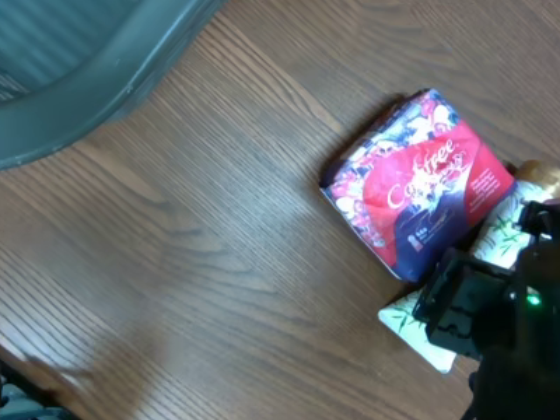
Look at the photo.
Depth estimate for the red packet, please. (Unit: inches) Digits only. 14.8
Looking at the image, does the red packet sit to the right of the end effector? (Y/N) Y
